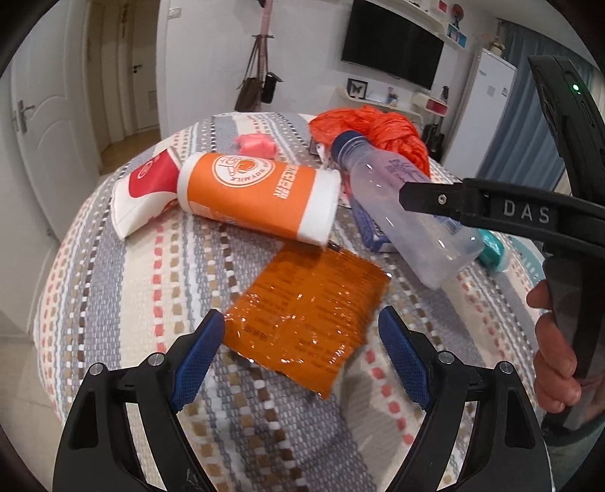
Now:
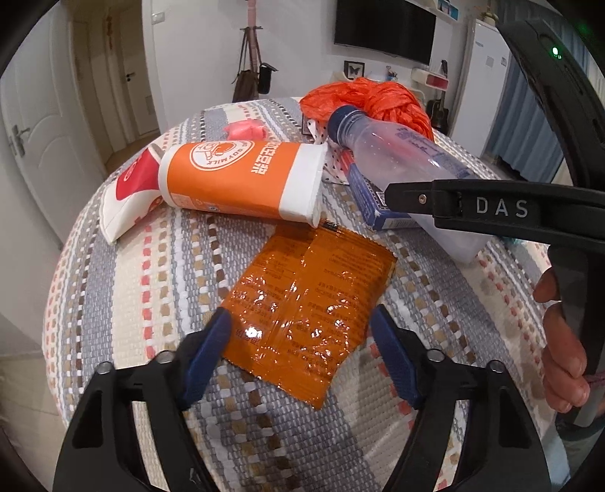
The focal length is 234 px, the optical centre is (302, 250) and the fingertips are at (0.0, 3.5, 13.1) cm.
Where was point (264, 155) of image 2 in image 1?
[285, 180]
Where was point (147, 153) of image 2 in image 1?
[165, 156]
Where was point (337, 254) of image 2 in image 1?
[341, 272]
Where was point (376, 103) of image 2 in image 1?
[381, 133]
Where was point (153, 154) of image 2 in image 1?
[173, 158]
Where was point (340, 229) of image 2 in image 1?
[342, 250]
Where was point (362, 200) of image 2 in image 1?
[363, 224]
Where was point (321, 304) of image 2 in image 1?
[325, 309]
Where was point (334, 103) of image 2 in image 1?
[341, 129]
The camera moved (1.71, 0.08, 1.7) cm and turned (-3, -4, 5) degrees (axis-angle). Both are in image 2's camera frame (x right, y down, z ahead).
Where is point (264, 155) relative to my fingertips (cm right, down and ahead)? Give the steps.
Same point in image 1: (285, 180)
Lens distortion: small
Corrected for the turn = (285, 180) rotated by (3, 4, -5) degrees = (295, 168)
Shift in x = 295 − 264 = 31 px
Pixels from centre = 295 − 302 = -7 px
Depth = (focal length × move right − pixels from centre × move ahead) ÷ shift = (234 × 1.71 − (-7) × 1.7) ÷ 31 = (400.14 − (-11.9)) ÷ 31 = 412.04 ÷ 31 = 13.3 cm
Right of the camera ≈ -2.4 cm
Down from the camera ≈ -5.8 cm
Offset = (right, down, depth) − fingertips = (-2.4, -5.8, 13.3) − (0.0, 3.5, 13.1) = (-2.4, -9.3, 0.2) cm
Would the fingertips close on that exact spot? no
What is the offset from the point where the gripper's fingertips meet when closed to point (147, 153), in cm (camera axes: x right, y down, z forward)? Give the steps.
Same point in image 1: (165, 156)
Lens distortion: too large to triangulate
Depth ≈ 15.0 cm
Right of the camera ≈ -13.0 cm
Down from the camera ≈ -8.0 cm
Offset = (right, down, depth) − fingertips = (-13.0, -8.0, 15.0) − (0.0, 3.5, 13.1) = (-13.0, -11.5, 1.9) cm
Would the fingertips close on that exact spot? no
